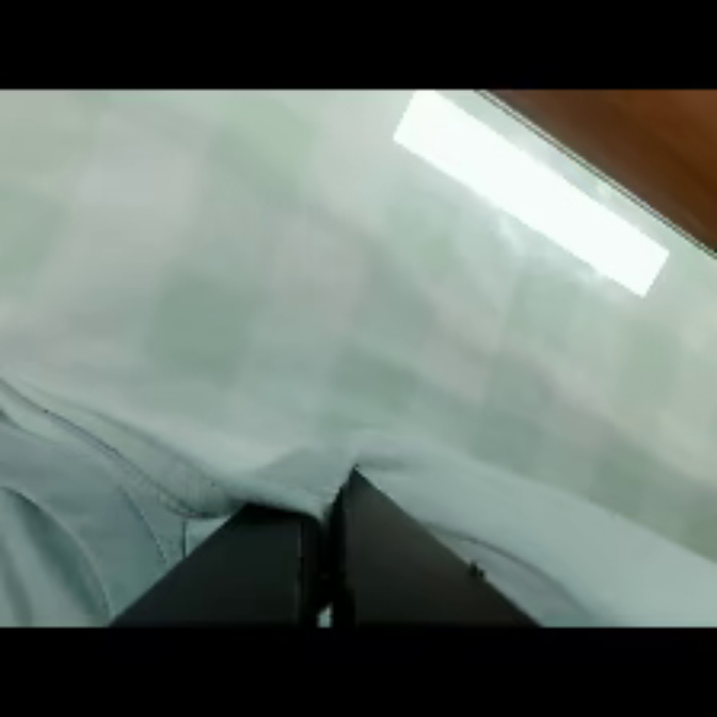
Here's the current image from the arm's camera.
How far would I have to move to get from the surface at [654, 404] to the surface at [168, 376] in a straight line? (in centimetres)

Best guess: 25.3cm.

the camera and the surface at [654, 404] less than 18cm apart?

No.

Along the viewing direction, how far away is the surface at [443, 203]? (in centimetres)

Looks like 34.1cm.

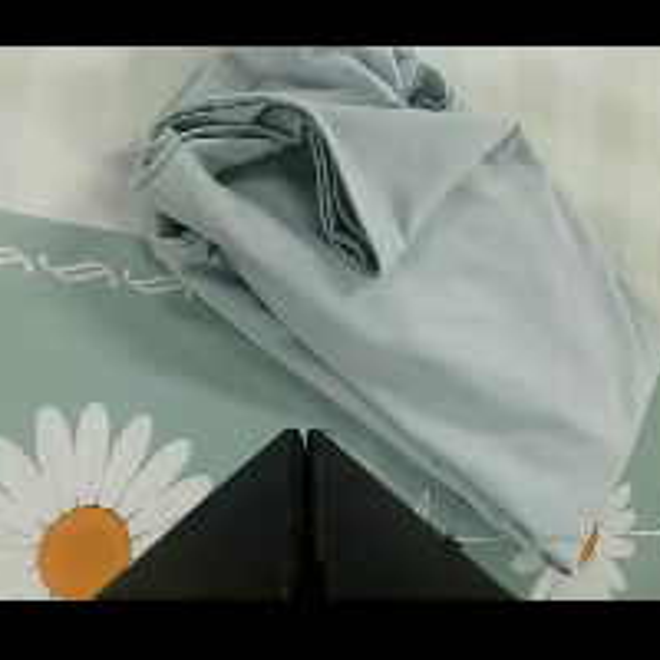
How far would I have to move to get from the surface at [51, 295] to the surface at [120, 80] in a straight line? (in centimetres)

Best guess: 9.7cm.

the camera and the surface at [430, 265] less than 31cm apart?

No.

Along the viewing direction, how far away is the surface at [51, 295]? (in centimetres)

Looks like 31.4cm.

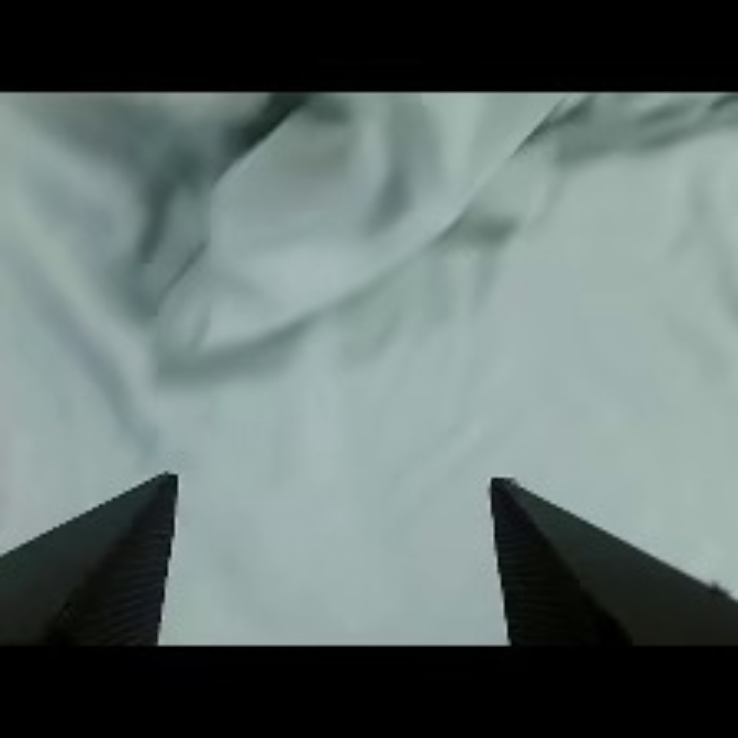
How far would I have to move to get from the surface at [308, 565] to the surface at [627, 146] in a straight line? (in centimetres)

Best guess: 21.5cm.

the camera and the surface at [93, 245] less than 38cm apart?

Yes.

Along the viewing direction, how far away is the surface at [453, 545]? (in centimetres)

Looks like 32.9cm.

